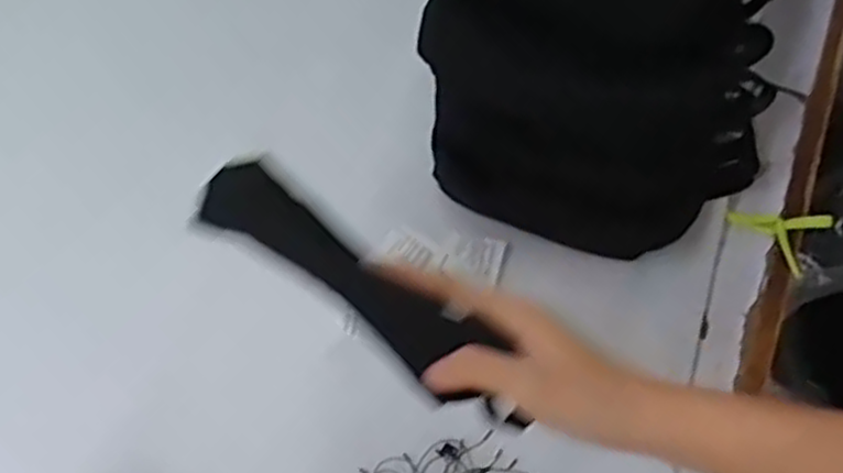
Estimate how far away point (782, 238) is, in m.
0.575
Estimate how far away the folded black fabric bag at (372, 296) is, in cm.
40.6
